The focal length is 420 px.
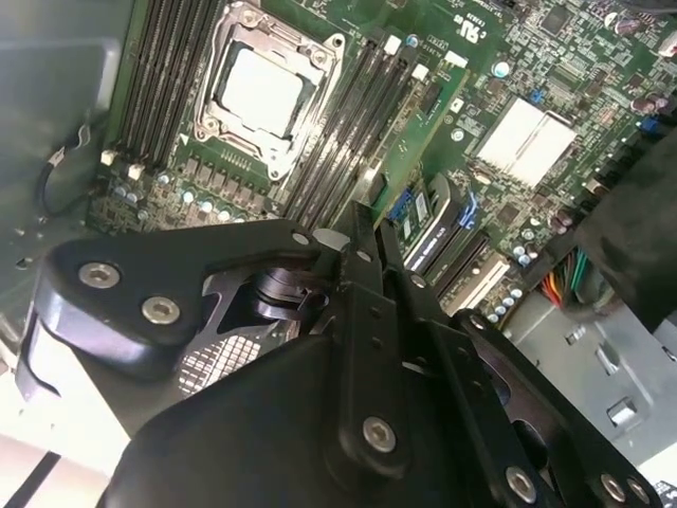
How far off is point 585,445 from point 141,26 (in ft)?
0.978

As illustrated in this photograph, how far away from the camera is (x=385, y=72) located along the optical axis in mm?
251

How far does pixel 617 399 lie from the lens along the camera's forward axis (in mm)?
213

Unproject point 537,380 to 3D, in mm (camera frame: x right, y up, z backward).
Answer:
(52, -33, -107)

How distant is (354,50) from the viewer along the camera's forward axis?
24.9 centimetres

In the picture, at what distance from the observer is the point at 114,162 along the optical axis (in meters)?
0.285

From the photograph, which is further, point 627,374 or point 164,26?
point 164,26

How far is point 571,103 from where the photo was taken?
9.84 inches

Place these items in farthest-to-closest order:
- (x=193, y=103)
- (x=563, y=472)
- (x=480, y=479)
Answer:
(x=193, y=103)
(x=563, y=472)
(x=480, y=479)

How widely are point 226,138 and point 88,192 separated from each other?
4.62 inches

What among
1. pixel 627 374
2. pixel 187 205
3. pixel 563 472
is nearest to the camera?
pixel 563 472

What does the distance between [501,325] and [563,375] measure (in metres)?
0.075

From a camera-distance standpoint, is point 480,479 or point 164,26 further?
point 164,26

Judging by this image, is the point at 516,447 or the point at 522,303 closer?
the point at 516,447

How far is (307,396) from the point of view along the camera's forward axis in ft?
0.246

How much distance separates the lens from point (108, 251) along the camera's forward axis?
0.079 metres

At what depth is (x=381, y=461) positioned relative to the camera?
61 mm

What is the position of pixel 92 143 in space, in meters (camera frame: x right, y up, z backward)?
(-0.169, 0.074, -0.287)

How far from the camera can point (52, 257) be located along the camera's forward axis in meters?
0.072

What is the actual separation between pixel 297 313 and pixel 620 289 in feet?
0.601

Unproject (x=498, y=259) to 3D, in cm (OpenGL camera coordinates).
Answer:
(11.3, -0.6, -29.2)

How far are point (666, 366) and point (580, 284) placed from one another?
7.4cm

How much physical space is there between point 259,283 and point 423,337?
4.5cm
